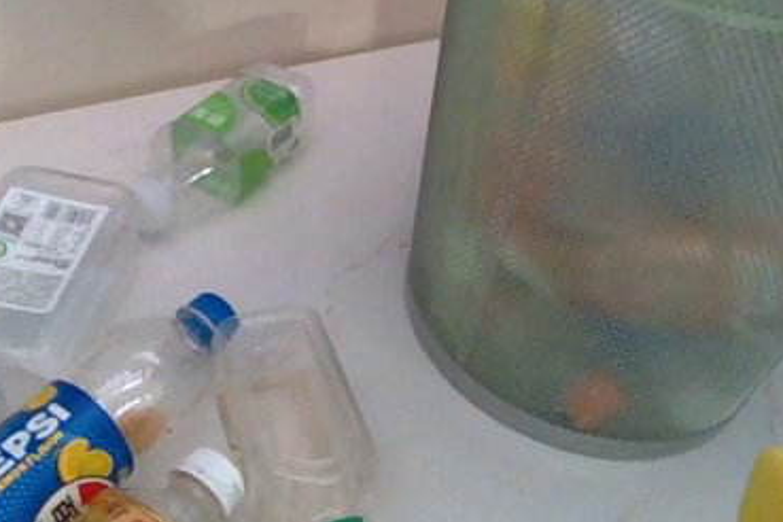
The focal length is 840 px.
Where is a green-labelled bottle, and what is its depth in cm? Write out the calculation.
Pixel: (236, 134)
Opposite edges: (192, 108), (251, 194)
Size in pixels = √((251 − 192)² + (194 − 108)²) = 104 px
True size ≈ 7.0 cm
Distance from the camera = focal length × true size ÷ size in pixels = 840 × 7.0 ÷ 104 = 56.5 cm
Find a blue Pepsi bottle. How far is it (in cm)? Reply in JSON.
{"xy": [47, 459], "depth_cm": 34.6}
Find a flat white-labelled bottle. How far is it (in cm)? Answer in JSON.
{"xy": [18, 279], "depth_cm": 43.2}
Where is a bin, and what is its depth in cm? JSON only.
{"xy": [654, 206], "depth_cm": 33.1}
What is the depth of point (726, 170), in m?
0.311
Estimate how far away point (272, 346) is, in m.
0.414
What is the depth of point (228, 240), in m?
0.541
